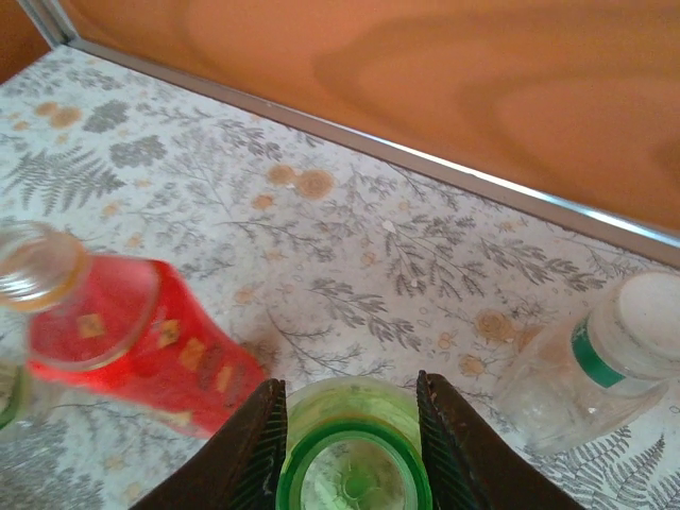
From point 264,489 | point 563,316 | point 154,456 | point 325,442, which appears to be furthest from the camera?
point 563,316

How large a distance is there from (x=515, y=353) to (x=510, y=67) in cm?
23.3

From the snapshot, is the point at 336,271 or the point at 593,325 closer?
the point at 593,325

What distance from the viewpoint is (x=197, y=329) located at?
0.713 feet

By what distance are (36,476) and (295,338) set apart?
21.4cm

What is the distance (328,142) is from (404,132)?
85 mm

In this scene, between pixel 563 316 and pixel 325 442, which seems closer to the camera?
pixel 325 442

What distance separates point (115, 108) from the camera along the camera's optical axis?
1.734ft

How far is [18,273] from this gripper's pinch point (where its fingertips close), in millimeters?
119

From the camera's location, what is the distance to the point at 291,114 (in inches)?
19.69

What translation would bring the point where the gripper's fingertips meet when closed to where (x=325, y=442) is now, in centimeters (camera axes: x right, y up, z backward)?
(-0.6, -1.2, -0.3)

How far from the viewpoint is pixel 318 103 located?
0.50 meters

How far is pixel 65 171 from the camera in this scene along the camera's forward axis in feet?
1.56

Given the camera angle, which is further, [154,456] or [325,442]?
[154,456]

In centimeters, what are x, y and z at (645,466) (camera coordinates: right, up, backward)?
(20.1, -13.7, -27.1)

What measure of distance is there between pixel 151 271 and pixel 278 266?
203 millimetres

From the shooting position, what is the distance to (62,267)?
0.14m

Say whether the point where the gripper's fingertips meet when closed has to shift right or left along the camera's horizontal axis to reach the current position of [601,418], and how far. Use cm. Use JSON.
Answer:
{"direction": "right", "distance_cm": 12.9}

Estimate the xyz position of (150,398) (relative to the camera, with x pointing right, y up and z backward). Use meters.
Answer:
(-0.088, -0.065, -0.190)

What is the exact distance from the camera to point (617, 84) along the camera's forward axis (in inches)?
12.11

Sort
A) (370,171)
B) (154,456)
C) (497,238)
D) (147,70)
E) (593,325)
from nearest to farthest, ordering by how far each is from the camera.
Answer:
(593,325), (154,456), (497,238), (370,171), (147,70)

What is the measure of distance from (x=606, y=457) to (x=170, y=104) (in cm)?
57.2

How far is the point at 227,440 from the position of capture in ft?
0.21

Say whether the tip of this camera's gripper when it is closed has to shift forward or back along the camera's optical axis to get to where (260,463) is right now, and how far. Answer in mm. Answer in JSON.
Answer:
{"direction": "back", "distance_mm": 23}

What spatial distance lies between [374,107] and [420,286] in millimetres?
216

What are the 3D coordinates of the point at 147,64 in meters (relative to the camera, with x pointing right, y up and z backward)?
(-0.280, 0.280, -0.590)

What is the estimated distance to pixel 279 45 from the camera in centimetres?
45.8
